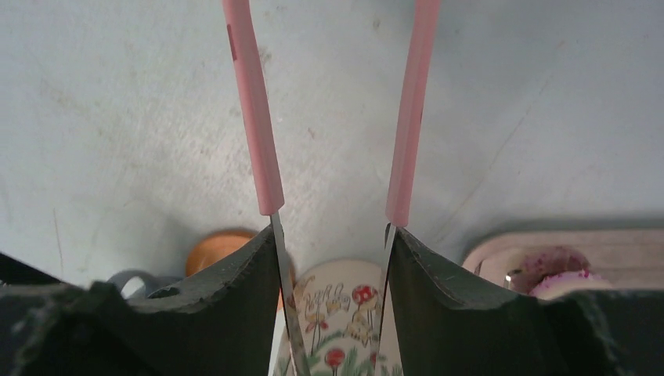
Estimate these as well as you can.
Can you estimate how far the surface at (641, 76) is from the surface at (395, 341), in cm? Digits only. 21.9
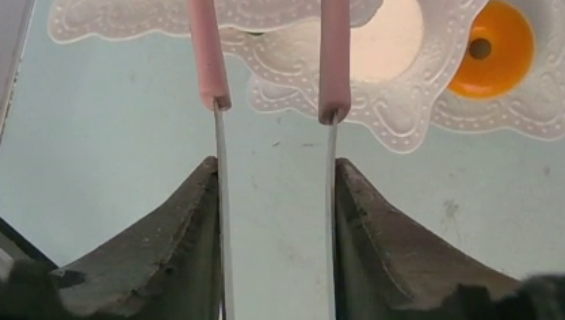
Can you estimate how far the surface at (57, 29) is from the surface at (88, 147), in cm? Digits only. 40.3
